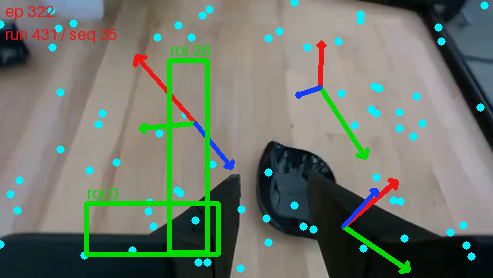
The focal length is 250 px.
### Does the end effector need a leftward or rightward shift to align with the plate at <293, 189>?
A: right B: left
A

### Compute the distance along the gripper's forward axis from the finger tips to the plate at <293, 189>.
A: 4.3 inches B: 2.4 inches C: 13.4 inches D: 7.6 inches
A

